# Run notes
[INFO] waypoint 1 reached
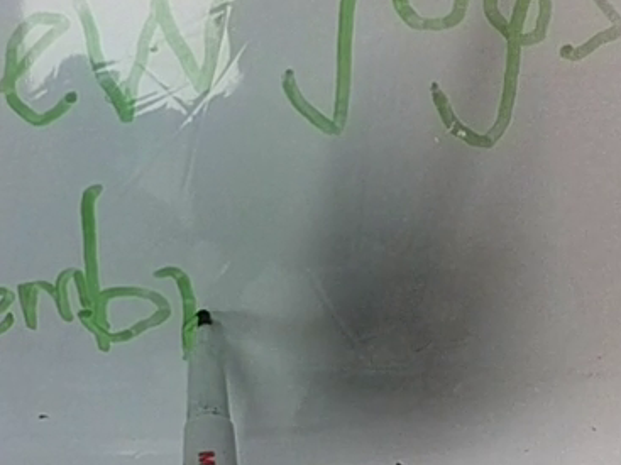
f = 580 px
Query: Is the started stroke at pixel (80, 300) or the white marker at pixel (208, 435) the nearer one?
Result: white marker
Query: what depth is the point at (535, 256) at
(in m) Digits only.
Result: 0.134
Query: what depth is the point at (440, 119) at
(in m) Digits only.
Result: 0.120
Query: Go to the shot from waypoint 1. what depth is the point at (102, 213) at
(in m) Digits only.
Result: 0.127
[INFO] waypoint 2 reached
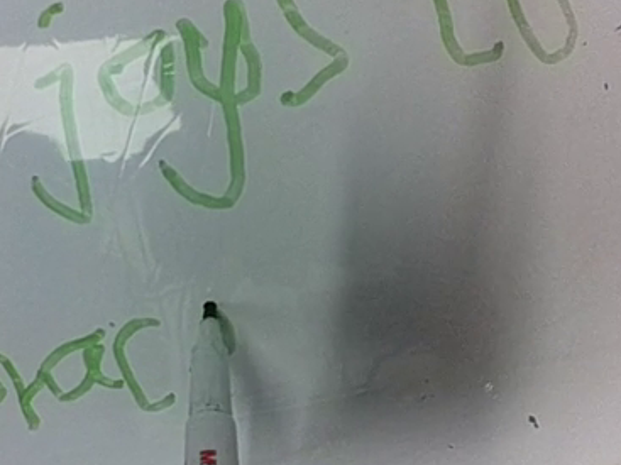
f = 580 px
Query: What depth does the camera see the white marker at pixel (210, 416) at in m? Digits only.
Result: 0.105
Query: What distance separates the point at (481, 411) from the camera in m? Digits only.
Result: 0.154
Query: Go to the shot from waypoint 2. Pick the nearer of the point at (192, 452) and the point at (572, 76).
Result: point at (192, 452)
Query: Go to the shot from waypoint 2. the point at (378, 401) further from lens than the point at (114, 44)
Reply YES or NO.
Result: YES
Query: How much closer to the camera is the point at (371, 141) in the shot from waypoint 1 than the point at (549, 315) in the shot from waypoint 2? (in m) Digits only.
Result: 0.024
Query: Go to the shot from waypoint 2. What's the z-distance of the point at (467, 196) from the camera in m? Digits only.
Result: 0.132
